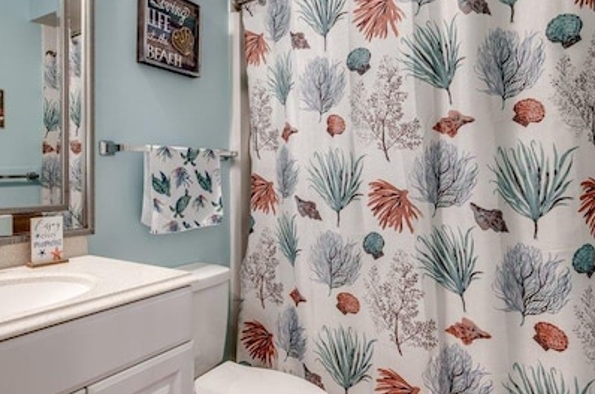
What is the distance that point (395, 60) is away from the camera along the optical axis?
4.99 ft

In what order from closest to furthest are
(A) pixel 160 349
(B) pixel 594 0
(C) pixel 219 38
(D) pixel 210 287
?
1. (A) pixel 160 349
2. (B) pixel 594 0
3. (D) pixel 210 287
4. (C) pixel 219 38

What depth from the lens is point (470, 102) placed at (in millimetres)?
1407

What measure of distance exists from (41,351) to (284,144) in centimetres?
124

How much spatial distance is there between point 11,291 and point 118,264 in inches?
10.5

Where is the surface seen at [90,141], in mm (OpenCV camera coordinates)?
(-660, -178, 1284)

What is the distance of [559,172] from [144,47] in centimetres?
136

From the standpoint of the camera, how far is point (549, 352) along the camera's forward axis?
1370 mm

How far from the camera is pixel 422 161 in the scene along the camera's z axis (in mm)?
1493

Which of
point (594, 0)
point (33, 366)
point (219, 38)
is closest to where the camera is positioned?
point (33, 366)

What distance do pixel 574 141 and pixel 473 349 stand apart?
26.9 inches

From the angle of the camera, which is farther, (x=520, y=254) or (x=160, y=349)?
(x=520, y=254)

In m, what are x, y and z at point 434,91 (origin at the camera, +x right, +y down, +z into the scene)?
(0.44, -0.35, 1.47)

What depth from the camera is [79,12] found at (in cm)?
123

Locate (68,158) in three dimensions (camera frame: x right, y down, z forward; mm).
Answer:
(-706, -116, 1235)

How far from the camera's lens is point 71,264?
1150mm

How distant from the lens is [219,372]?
157 centimetres

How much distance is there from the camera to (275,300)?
1.84m

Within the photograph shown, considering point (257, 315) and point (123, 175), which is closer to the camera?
point (123, 175)

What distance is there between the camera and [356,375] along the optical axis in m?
1.65

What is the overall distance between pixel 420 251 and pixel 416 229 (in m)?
0.07

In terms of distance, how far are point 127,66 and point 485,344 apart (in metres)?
1.46

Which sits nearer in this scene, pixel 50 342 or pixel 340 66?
pixel 50 342
